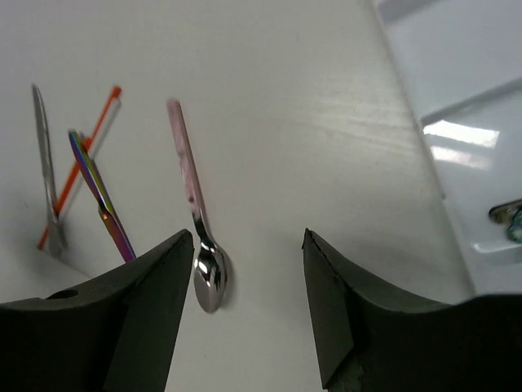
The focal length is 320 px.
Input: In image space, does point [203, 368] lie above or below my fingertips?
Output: below
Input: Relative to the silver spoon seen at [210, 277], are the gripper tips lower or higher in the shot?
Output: higher
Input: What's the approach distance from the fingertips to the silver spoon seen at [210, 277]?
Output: 5.3 centimetres
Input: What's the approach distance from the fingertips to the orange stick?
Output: 23.7 centimetres
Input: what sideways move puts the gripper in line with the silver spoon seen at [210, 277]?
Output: 4.2 centimetres to the left
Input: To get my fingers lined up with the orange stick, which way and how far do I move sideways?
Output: 15.7 centimetres to the left
